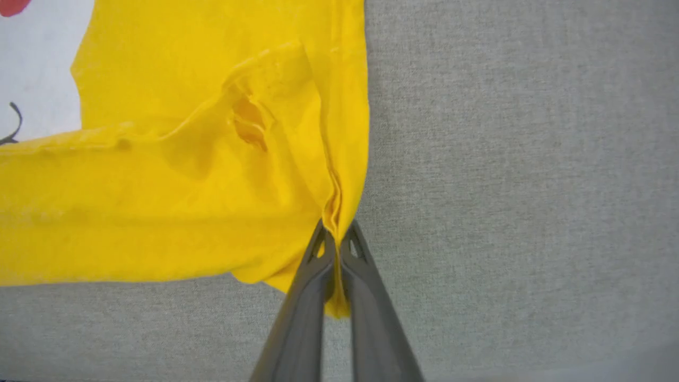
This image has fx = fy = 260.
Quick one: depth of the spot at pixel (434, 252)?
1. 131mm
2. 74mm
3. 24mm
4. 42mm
1.
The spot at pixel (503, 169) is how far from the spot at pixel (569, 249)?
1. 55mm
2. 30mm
1.
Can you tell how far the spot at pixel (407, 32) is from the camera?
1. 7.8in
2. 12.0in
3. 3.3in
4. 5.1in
4.
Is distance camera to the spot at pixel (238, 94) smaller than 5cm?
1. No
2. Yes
1.
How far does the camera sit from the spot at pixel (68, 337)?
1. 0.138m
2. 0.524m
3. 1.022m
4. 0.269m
1.
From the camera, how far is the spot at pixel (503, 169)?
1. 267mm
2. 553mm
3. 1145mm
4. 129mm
4.
